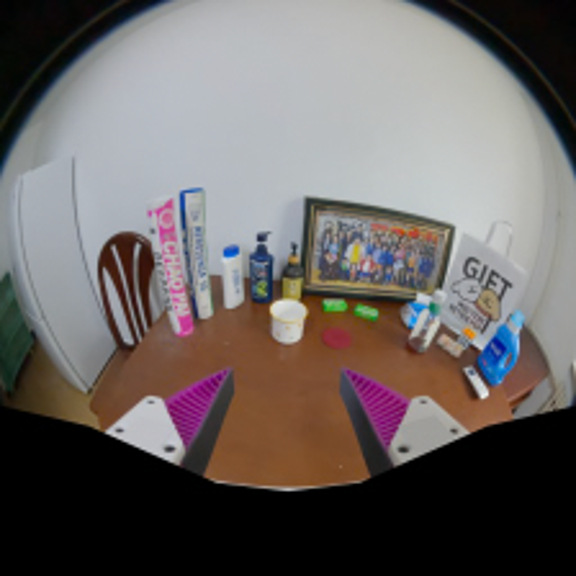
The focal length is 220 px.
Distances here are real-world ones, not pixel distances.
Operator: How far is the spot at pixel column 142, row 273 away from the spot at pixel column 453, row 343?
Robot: 126.4 cm.
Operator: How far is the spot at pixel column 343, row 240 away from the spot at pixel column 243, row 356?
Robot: 49.8 cm.
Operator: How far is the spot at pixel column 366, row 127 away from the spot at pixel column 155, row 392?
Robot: 101.0 cm.
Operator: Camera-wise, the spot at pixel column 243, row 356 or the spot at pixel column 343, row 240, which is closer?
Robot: The spot at pixel column 243, row 356.
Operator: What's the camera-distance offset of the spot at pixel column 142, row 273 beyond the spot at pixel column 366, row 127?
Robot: 25.3 cm.
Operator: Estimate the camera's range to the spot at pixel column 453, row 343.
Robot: 58.7 cm.
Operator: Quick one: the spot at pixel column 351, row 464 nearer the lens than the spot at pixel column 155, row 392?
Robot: Yes.
